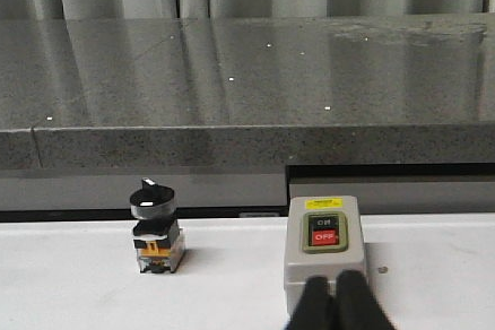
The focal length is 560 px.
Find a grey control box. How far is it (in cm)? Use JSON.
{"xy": [324, 236], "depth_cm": 40.6}
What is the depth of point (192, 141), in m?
0.505
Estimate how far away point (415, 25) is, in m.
0.969
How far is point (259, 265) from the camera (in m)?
0.468
